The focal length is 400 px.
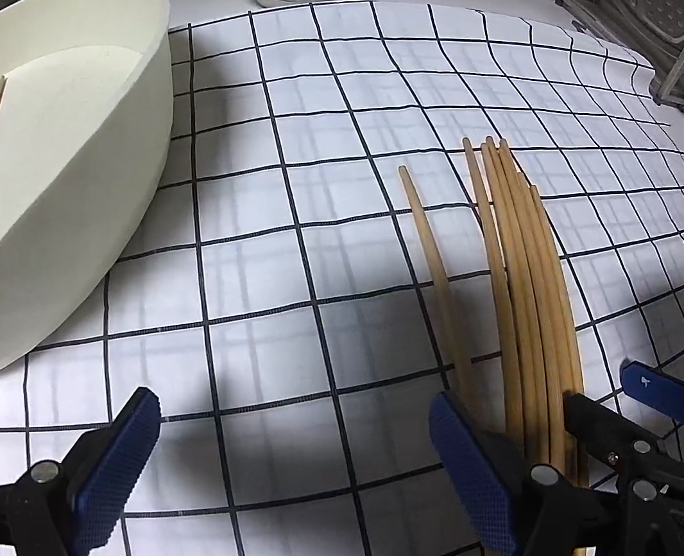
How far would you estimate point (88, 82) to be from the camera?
0.194m

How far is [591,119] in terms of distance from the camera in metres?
0.259

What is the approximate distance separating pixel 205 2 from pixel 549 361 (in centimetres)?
39.8

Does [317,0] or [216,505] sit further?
[317,0]

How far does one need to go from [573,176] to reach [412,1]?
24.1 centimetres

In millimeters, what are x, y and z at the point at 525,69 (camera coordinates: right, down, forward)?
(160, -175, 274)

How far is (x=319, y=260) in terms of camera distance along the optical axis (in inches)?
6.96

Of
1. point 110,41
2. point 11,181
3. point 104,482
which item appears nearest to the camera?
point 104,482

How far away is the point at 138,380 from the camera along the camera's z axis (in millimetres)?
144

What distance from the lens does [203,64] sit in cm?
23.4

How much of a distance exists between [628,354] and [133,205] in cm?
25.9

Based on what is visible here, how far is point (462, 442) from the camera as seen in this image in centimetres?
9.4

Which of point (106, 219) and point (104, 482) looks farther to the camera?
point (106, 219)

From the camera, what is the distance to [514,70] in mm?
271

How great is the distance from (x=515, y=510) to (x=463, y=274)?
0.417 feet

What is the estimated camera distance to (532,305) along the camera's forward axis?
173 millimetres

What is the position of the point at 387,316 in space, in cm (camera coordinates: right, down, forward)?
(2.0, 1.6, 16.8)

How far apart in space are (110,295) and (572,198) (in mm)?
266

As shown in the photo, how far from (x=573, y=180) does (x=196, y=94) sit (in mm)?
250

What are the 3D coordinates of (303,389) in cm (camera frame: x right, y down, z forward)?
(-1.5, 4.4, 15.1)

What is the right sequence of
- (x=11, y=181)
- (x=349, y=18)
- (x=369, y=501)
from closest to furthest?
1. (x=369, y=501)
2. (x=11, y=181)
3. (x=349, y=18)

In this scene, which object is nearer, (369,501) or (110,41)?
(369,501)

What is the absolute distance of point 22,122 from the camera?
6.98 inches
